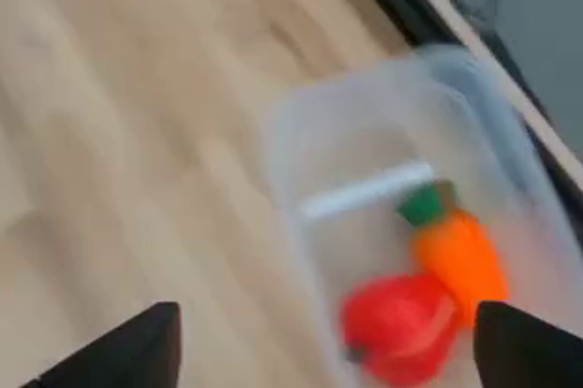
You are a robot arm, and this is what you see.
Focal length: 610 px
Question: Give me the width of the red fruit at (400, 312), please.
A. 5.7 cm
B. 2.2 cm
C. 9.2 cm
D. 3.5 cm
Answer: A. 5.7 cm

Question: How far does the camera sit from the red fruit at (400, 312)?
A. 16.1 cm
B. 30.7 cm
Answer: B. 30.7 cm

